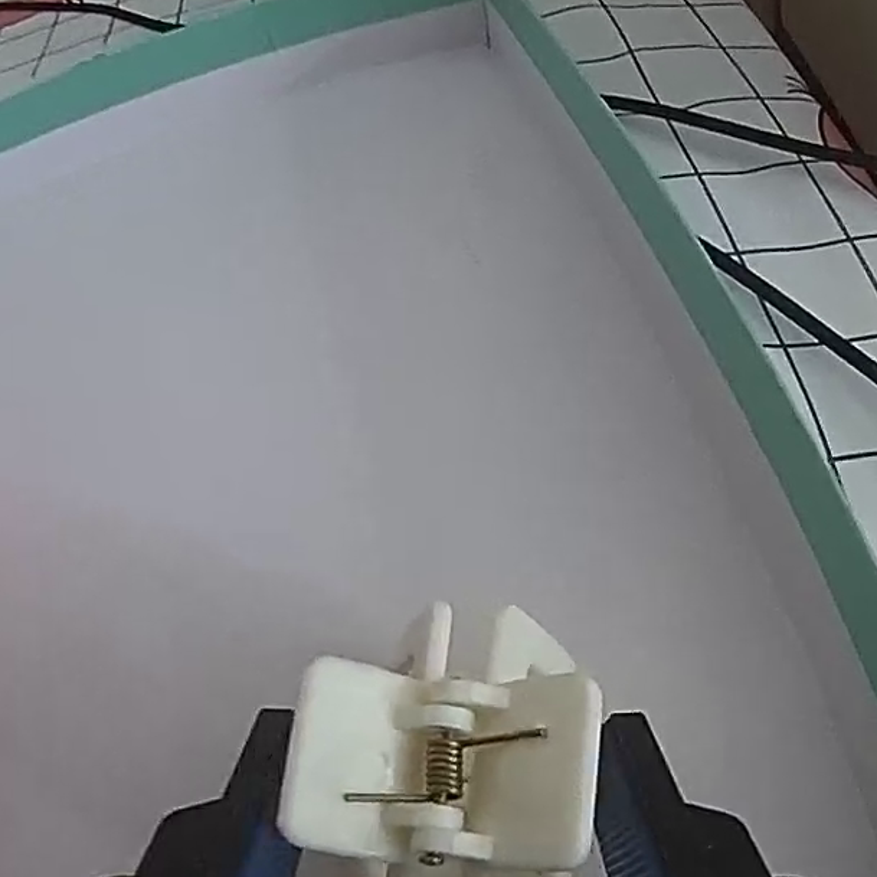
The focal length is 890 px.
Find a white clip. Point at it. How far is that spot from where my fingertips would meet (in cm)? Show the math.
Where the fingertips would meet: pixel (446, 745), depth ≈ 12.9 cm
White clip: pixel (454, 782), depth ≈ 9.6 cm
Ahead = object depth - fingertip depth = 9.6 - 12.9 = -3.3 cm
Right of the fingertips ≈ 0.1 cm
Down from the fingertips ≈ -0.5 cm
Distance = √(ahead² + right² + down²) = √((-3.3)² + 0.1² + (-0.5)²) = 3.3 cm
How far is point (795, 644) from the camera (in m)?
0.139
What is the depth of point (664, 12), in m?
0.245
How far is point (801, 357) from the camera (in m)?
0.172
